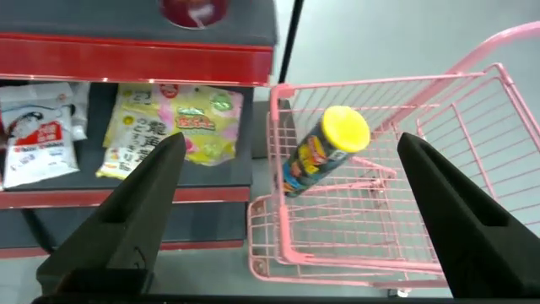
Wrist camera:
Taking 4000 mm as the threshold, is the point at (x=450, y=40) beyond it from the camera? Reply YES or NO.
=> NO.
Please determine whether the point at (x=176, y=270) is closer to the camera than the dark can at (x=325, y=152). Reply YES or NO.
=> NO.
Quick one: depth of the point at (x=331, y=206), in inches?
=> 44.8 in from the camera.
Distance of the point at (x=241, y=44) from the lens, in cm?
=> Estimated at 26.5 cm.
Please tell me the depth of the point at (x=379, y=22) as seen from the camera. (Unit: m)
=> It's 1.807 m away.
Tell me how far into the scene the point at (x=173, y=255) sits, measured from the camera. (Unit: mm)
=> 1014 mm.
